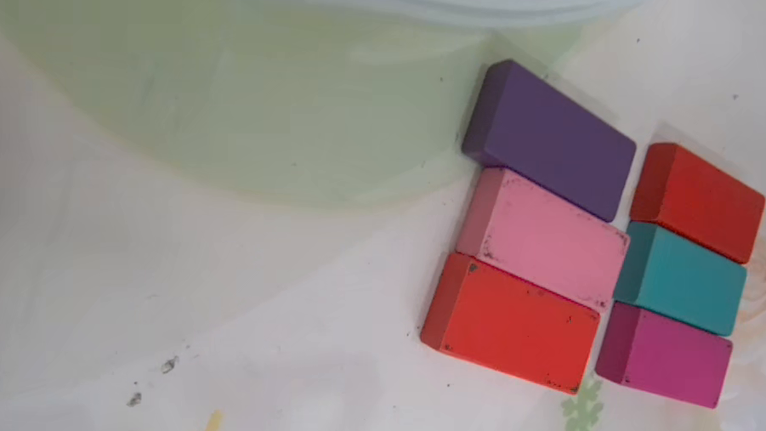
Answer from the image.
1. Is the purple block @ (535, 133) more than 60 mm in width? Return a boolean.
False
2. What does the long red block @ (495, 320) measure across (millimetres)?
29
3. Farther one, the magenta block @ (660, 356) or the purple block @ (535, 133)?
magenta block
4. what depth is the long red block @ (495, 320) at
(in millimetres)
187
